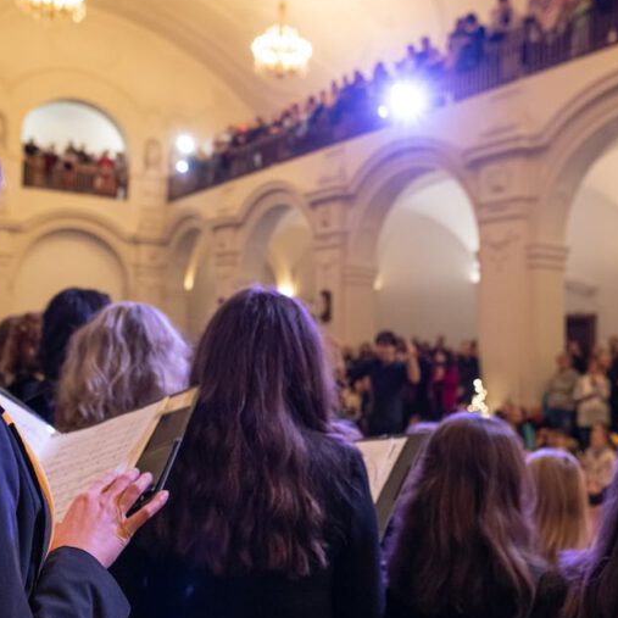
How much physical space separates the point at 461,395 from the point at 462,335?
774 centimetres

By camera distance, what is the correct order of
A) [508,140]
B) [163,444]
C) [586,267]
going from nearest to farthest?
[163,444] → [508,140] → [586,267]

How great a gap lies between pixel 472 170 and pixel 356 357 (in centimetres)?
324

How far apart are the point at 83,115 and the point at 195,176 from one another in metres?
4.21

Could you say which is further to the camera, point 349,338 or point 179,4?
point 179,4

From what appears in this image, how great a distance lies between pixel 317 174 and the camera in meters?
14.2

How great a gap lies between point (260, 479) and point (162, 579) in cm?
31

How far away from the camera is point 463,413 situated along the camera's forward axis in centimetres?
246

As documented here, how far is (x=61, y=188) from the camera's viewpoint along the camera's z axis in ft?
62.2

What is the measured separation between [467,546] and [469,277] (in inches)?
659

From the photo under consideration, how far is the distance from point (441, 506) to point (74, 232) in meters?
18.2

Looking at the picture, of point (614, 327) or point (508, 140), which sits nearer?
point (508, 140)

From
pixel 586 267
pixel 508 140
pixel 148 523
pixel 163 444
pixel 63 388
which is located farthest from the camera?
pixel 586 267

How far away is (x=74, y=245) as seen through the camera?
1933 cm

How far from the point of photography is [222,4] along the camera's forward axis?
17.8 metres

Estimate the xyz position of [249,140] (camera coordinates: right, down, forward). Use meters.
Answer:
(-1.21, -3.39, 16.59)

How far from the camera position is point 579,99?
9848 mm

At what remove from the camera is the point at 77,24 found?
1956cm

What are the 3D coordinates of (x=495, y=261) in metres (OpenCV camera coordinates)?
(2.46, -0.63, 10.88)

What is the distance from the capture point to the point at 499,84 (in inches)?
437

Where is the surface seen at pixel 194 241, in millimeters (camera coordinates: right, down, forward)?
(-2707, -1582, 19389)

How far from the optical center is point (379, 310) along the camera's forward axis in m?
19.4

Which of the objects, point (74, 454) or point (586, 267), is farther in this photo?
point (586, 267)
